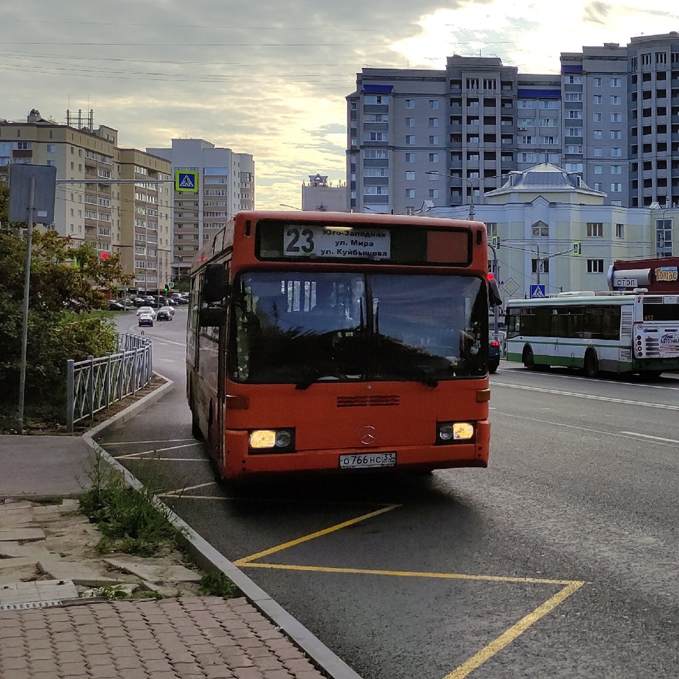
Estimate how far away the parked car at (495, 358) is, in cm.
943.8
